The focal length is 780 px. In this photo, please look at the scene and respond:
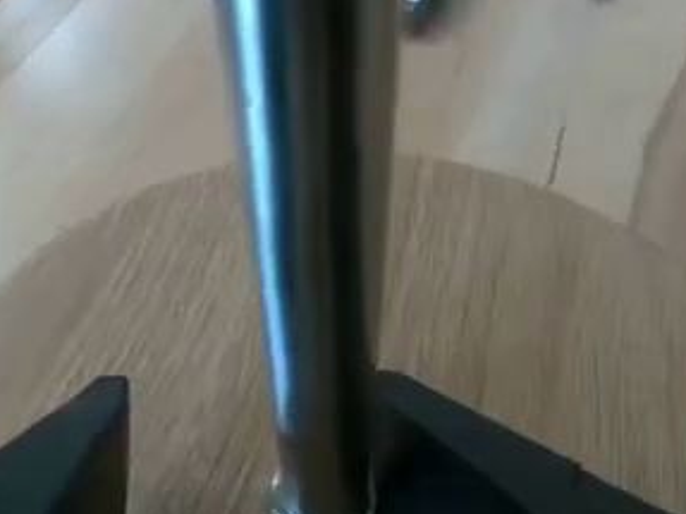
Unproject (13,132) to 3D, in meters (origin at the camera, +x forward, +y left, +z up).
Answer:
(0.193, 0.087, 0.033)

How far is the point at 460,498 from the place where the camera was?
0.08 m

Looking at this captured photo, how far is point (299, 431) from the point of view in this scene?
88 mm

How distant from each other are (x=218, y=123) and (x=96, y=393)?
11.4cm

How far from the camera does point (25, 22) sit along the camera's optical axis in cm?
22.2

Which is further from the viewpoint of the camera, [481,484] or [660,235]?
[660,235]

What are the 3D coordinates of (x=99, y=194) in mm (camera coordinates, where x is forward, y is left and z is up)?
(180, 59, 15)

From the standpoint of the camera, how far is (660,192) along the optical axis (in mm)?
181

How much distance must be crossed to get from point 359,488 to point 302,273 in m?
0.04

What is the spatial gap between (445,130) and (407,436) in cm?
11.3

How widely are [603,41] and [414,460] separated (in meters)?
0.15

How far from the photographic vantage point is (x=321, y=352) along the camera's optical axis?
7.8 cm

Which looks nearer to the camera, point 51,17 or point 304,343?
point 304,343

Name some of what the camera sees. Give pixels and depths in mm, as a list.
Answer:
- metal pole (292,175): 62 mm

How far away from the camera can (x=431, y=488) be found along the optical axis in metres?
0.09

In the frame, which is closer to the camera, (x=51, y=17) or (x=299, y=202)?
(x=299, y=202)

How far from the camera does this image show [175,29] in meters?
0.22

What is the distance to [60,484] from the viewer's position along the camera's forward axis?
2.65 inches
